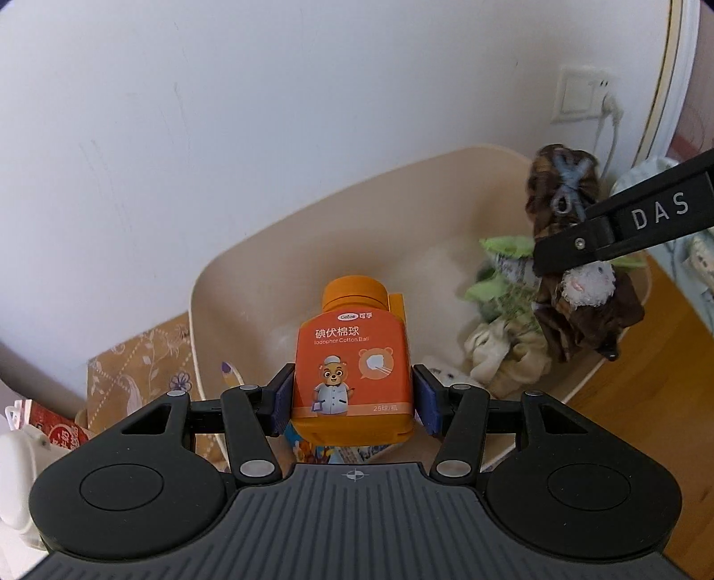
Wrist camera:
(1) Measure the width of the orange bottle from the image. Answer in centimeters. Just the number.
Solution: 4.3
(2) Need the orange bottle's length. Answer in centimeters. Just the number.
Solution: 7.2
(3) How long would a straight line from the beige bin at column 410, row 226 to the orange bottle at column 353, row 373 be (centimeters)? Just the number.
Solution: 18.6
